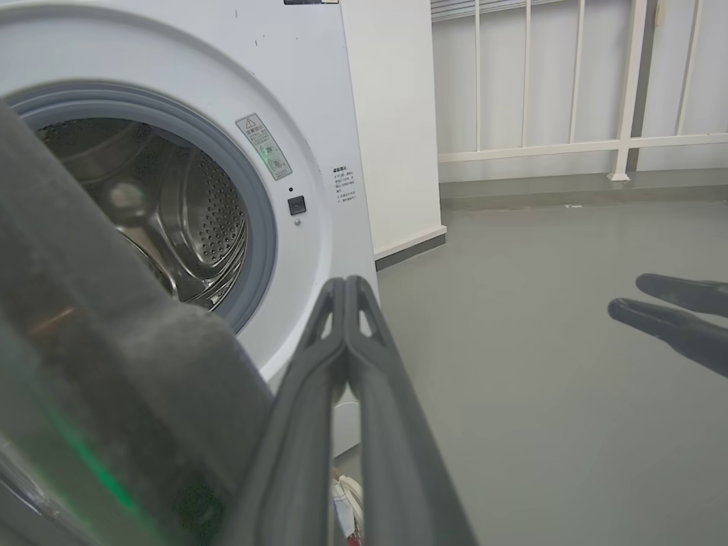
Operator: Depth of the spot at [569, 225] minus depth of the spot at [316, 148]? Answer in cm. Answer in JSON.
Robot: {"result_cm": 102}
Operator: Find the distance between the spot at [547, 475] and the camera. Answer in cm. Answer in JSON.
Robot: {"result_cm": 61}
Operator: If I'm looking through this camera, how far away is the spot at [180, 81]? Answer in cm. Answer in JSON.
Robot: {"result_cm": 37}
Operator: Estimate depth: the spot at [568, 209]. Answer in cm. Answer in JSON.
Robot: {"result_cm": 162}
Operator: Who's farther from the camera here, the spot at [420, 147] or the spot at [614, 202]? Answer in JSON.
Robot: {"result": "spot at [614, 202]"}
